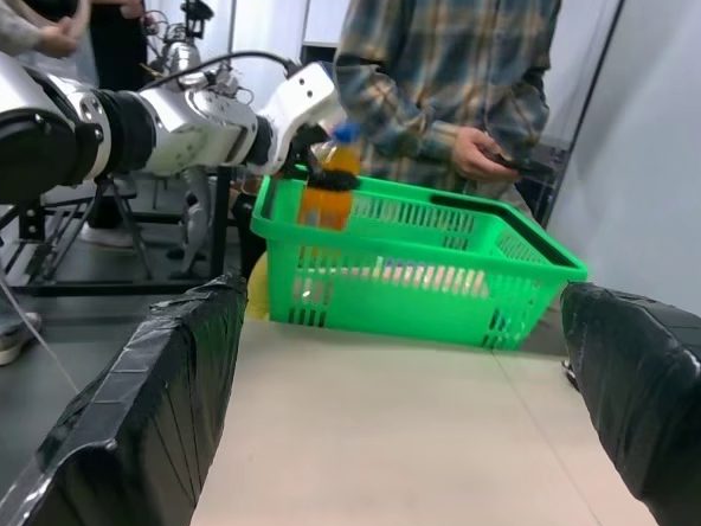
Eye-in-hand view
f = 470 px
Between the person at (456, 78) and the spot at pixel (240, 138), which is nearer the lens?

Looks like the spot at pixel (240, 138).

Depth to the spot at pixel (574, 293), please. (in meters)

That's 0.099 meters.

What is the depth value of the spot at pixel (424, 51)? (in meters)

Roughly 0.843 meters from the viewpoint.

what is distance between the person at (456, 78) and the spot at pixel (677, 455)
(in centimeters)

Close to 89.2 centimeters.

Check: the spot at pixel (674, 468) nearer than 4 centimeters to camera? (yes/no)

no

